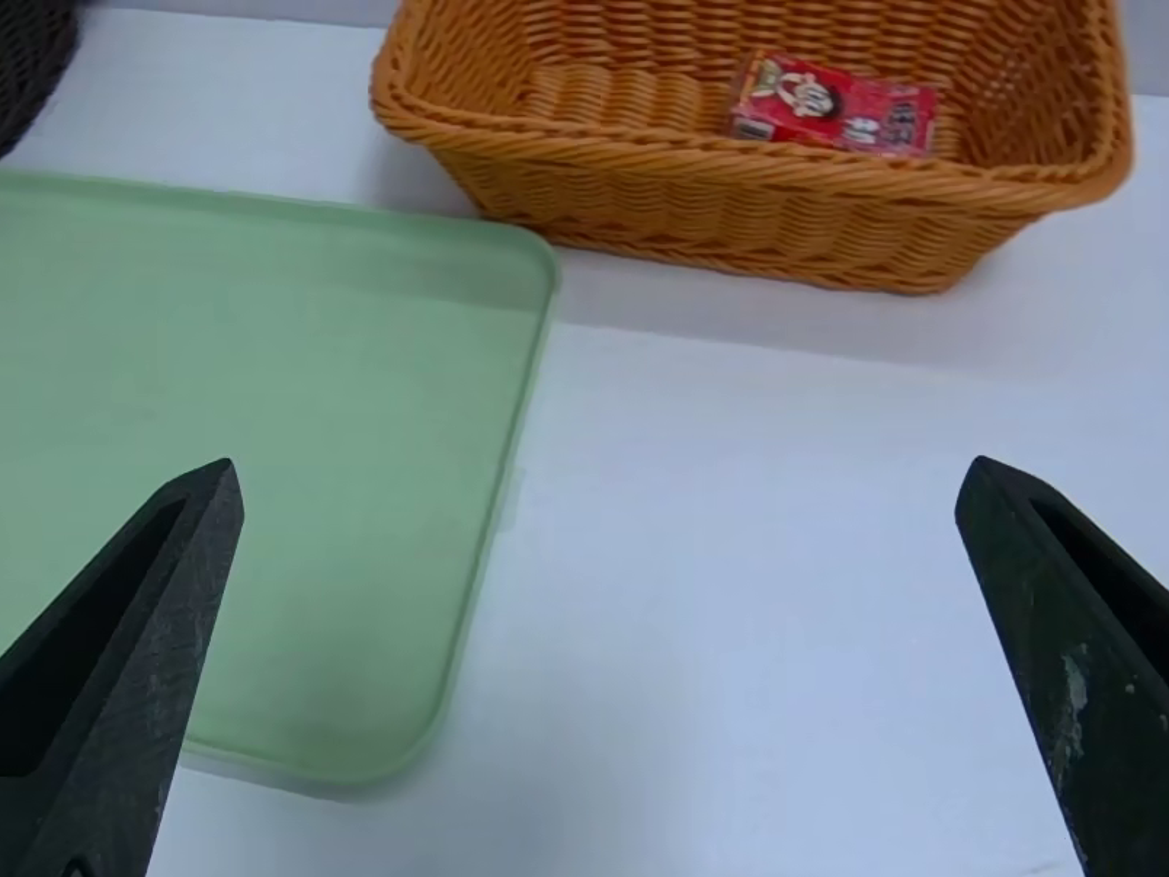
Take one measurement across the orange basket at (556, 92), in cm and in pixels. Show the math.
Actual size: about 25.9 cm
Opposite edges: (426, 146), (1130, 146)
Size in the image = 1130 - 426 = 704 px
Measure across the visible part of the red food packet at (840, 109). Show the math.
Actual size: about 8.7 cm
Opposite edges: (738, 91), (934, 126)
Size in the image = sqrt((934 - 738)^2 + (126 - 91)^2) = 199 px
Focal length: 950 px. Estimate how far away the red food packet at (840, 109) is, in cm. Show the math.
Distance from the camera = focal length * actual size / size in the image = 950 * 8.7 / 199 = 41.5 cm
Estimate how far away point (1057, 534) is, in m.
0.10
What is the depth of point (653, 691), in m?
0.33
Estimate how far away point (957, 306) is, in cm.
41.8
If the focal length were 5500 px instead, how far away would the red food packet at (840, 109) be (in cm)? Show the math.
Distance from the camera = focal length * actual size / size in the image = 5500 * 8.7 / 199 = 240.5 cm
